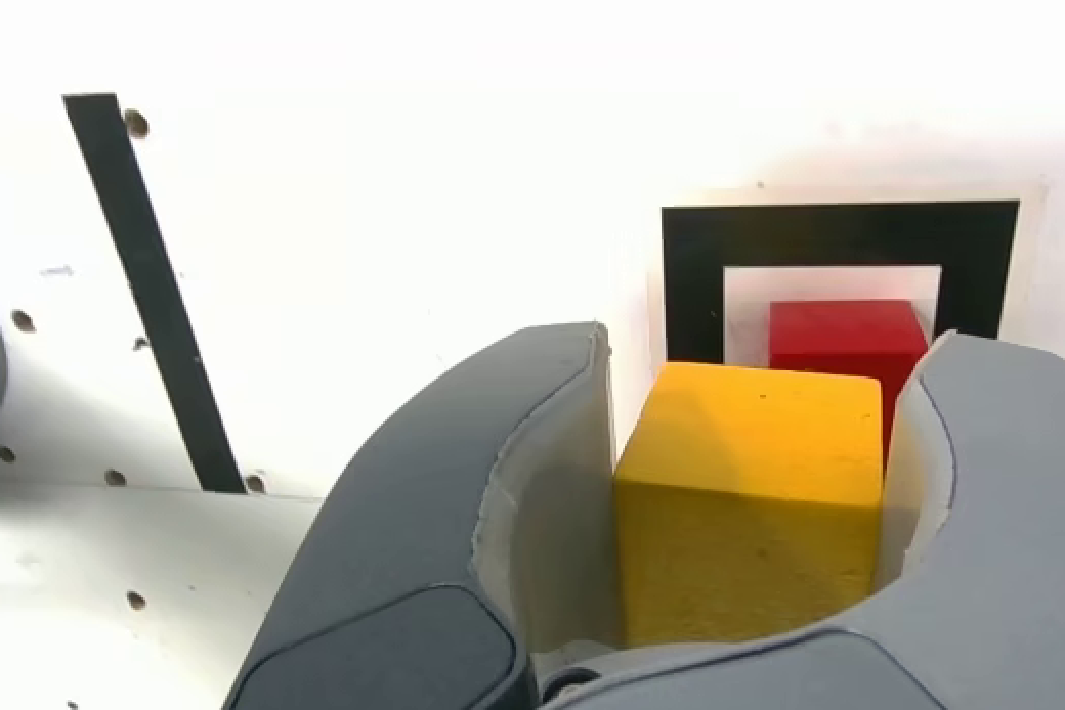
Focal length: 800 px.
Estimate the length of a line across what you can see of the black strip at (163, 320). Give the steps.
True size ≈ 14.8 cm
Endpoints: (88, 95), (220, 491)
Size in pixels = √((220 - 88)² + (491 - 95)²) = 417 px
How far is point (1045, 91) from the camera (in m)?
0.202
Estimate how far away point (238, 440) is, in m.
0.304
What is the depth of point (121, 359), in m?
0.297
